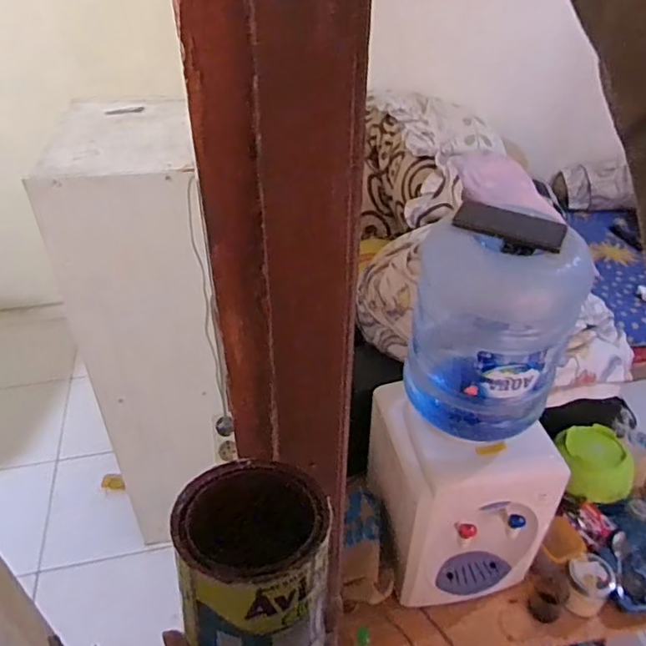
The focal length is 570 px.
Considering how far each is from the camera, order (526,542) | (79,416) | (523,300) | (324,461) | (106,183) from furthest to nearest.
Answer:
(79,416)
(526,542)
(106,183)
(523,300)
(324,461)

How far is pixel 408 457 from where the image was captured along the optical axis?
44.85 inches

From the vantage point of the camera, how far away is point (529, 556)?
125.2 cm

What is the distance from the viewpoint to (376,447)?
1354mm

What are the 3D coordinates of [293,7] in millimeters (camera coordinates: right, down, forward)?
(-17, -181, 326)

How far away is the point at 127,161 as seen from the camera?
42.60 inches

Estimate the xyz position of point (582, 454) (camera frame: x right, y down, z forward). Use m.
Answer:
(0.690, 0.349, 1.510)

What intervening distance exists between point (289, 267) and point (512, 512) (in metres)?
0.92

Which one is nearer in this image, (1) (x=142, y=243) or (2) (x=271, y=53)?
(2) (x=271, y=53)

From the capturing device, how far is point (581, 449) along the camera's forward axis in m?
1.51

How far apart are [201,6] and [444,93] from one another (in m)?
2.33

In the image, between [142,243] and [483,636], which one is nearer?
[142,243]

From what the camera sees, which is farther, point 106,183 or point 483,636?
point 483,636

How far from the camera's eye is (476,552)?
1.27m

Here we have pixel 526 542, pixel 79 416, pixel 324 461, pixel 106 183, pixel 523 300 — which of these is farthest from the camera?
pixel 79 416

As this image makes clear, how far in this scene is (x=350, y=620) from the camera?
125.3 cm

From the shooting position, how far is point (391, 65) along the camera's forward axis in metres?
2.48

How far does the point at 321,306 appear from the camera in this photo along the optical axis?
0.46 meters

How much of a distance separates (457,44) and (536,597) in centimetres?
202.1

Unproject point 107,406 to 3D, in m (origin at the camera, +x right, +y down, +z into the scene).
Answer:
(-0.519, 0.200, 1.370)

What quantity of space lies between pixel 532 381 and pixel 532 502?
0.34 meters

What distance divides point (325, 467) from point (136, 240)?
2.436 ft

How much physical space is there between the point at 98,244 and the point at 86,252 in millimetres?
27
